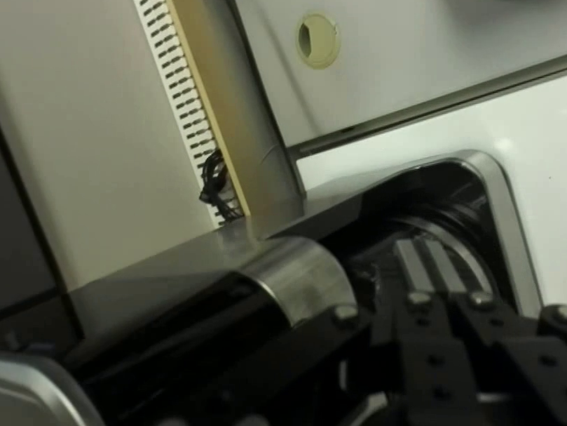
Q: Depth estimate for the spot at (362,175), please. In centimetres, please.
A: ~48.3 centimetres.
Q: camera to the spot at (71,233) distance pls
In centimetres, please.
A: ~55.6 centimetres.
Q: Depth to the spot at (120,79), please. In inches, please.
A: ~25.6 inches.
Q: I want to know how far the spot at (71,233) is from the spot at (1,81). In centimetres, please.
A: ~17.0 centimetres.
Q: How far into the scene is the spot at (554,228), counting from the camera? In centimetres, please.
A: ~38.2 centimetres.
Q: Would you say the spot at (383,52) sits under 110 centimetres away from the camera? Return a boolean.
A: True
